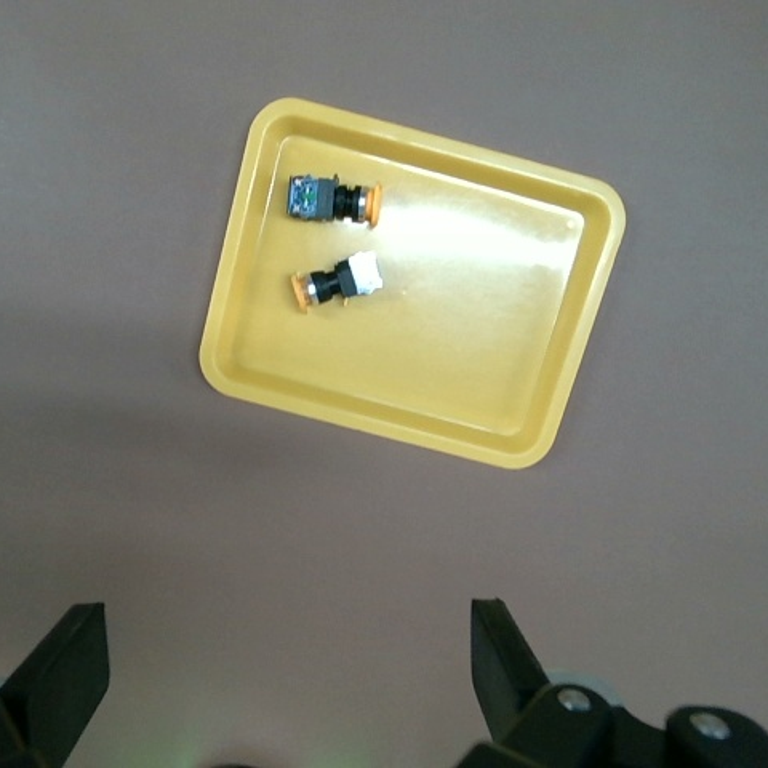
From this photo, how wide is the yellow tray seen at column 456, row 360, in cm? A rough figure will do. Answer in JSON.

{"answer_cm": 33}

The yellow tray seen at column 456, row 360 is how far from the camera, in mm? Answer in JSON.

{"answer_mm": 579}

